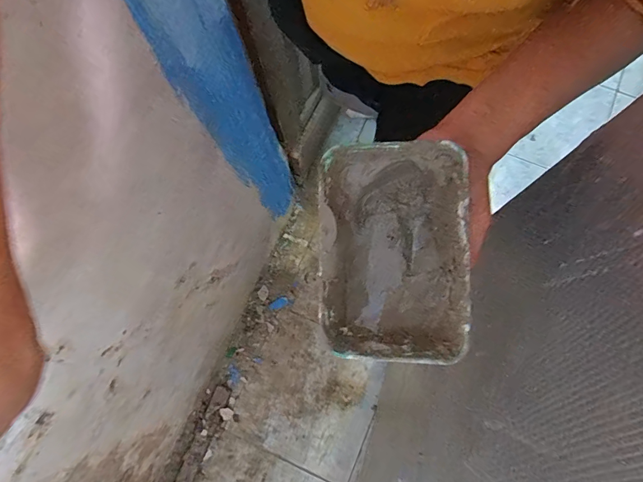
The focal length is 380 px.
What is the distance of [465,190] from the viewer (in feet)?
0.91

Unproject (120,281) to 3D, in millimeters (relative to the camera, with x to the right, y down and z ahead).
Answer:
(-305, 61, 585)

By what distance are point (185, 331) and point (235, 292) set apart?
0.743ft

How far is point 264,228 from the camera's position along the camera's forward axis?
3.641 feet

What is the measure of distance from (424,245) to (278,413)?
0.98 meters

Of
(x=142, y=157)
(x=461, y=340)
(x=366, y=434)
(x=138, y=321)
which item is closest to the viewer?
(x=461, y=340)

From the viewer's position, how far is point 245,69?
26.82 inches

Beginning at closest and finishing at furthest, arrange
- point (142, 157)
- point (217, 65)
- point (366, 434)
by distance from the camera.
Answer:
point (142, 157) → point (217, 65) → point (366, 434)

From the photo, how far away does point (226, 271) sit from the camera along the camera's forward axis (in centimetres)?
96.0

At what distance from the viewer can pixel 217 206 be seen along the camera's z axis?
0.79m

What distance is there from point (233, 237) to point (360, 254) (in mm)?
636

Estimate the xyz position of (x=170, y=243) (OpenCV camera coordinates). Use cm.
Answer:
(-26.6, 0.4, 67.7)

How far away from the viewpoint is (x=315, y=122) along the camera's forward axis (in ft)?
3.78

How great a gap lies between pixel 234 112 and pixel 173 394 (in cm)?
68.7

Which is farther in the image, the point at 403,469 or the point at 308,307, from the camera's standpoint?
the point at 308,307

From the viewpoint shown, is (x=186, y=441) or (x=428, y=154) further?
(x=186, y=441)

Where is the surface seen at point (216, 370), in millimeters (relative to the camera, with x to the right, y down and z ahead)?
(-323, 400, 1174)

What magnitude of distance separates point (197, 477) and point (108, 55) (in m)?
1.12

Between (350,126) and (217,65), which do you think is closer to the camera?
(217,65)

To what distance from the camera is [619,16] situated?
11.03 inches

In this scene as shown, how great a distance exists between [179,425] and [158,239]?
0.70 meters

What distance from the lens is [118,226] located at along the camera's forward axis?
1.762 ft

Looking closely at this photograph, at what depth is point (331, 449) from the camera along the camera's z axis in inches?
43.04
